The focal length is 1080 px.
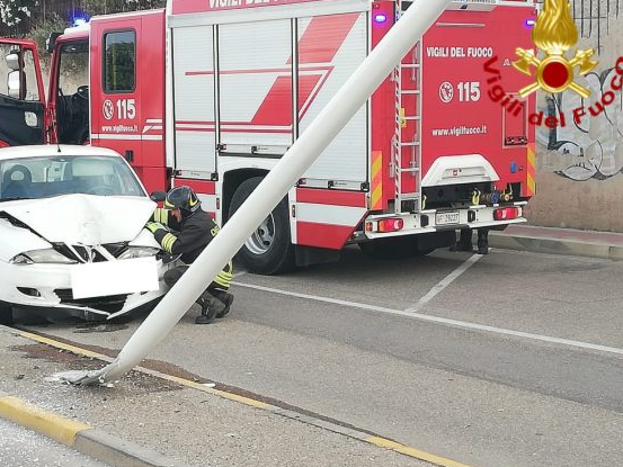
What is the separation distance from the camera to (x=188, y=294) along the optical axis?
6475mm

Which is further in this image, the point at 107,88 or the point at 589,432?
the point at 107,88

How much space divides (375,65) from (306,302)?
18.0ft

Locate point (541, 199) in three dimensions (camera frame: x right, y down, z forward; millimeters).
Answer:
(3428, -504, 16322)

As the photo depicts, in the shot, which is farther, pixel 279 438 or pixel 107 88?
pixel 107 88

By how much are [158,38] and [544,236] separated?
587 centimetres

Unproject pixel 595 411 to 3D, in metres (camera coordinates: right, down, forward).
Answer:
(1.83, 1.15, 7.05)

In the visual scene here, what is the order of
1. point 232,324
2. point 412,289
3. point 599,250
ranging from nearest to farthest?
point 232,324
point 412,289
point 599,250

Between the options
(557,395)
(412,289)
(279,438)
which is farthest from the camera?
(412,289)

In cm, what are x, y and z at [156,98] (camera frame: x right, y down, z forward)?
(-199, -173, 1378)

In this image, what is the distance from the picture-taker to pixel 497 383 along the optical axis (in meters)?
7.77

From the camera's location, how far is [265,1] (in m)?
12.3

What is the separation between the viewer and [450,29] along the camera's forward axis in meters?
11.9

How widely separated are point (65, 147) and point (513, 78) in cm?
509

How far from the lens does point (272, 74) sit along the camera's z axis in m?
12.2

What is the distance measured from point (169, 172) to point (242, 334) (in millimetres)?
4768

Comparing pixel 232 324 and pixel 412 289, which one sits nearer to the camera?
pixel 232 324

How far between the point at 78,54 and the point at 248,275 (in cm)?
477

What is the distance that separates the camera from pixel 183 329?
9.65 metres

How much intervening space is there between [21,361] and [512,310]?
4873mm

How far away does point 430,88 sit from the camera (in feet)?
38.5

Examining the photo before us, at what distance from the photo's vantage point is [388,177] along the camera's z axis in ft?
37.6

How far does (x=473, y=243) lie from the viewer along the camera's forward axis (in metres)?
15.0
